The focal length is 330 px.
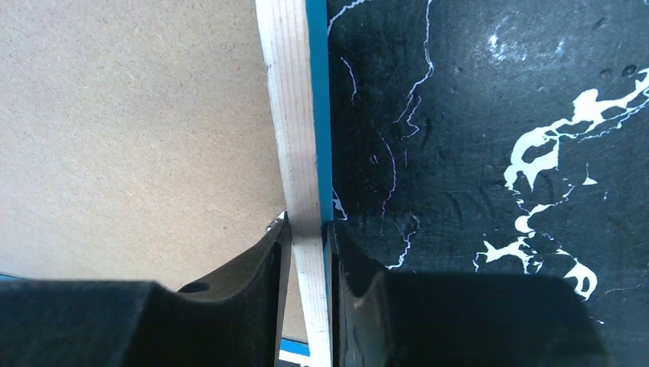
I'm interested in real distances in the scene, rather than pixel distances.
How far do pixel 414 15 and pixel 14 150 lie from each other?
0.208 m

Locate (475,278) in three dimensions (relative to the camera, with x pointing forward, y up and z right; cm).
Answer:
(3.4, -1.0, 1.6)

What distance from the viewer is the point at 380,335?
45 mm

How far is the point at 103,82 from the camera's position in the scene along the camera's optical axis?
5.20 inches

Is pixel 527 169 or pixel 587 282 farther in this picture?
pixel 587 282

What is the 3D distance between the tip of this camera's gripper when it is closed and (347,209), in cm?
2.0

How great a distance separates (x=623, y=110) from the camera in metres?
0.101

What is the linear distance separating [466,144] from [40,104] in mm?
183

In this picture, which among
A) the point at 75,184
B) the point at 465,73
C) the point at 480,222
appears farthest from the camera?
the point at 75,184

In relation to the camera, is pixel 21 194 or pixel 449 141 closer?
pixel 449 141

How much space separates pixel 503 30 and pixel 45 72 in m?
0.172

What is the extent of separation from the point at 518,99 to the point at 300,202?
3.40 inches

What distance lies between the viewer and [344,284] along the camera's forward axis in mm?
78

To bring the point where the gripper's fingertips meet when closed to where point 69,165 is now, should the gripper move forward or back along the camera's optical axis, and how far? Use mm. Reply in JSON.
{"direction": "forward", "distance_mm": 22}

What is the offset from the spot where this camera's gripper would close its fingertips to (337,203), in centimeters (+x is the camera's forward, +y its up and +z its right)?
(0.5, 1.0, 1.3)

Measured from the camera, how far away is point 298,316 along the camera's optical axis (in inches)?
8.44

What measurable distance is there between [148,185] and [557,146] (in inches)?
6.97

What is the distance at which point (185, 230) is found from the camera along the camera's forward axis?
183 millimetres

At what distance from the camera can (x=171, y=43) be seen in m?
0.115

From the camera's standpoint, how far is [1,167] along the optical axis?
18.7 cm

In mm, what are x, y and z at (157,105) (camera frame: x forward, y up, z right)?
(133, 33, -68)

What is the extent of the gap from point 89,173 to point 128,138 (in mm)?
44

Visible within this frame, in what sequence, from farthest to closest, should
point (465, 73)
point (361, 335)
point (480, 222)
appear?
point (480, 222)
point (465, 73)
point (361, 335)

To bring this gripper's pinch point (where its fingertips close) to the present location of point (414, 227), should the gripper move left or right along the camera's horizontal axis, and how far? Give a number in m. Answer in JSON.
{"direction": "right", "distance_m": 0.049}

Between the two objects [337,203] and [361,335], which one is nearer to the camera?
[361,335]

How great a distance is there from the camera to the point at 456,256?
0.519ft

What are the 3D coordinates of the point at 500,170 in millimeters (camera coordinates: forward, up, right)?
(124, 6, 66)
